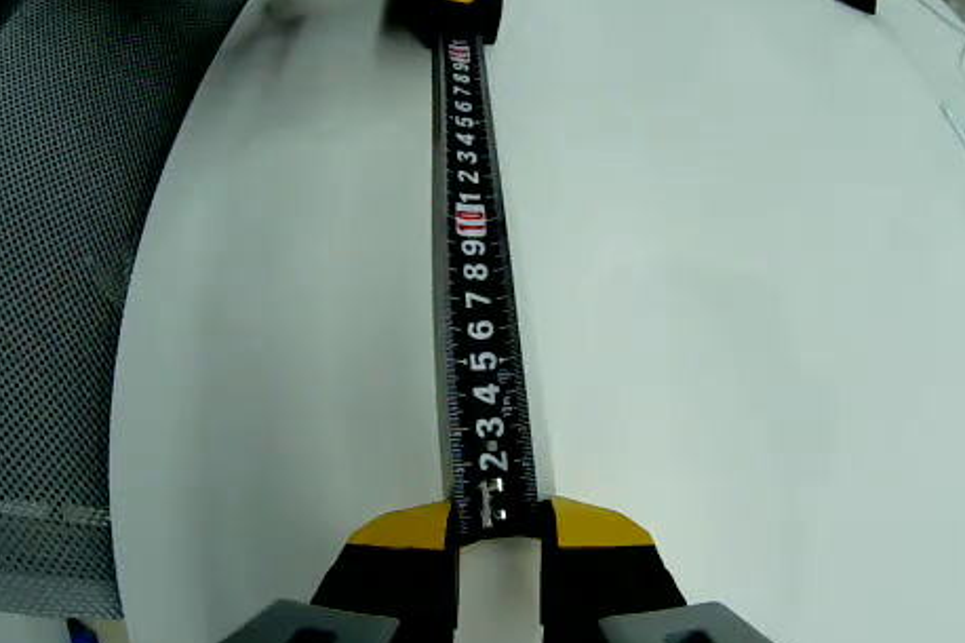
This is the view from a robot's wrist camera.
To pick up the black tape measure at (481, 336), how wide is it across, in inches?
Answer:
0.9 in
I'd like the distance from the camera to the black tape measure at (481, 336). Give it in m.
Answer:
0.127 m
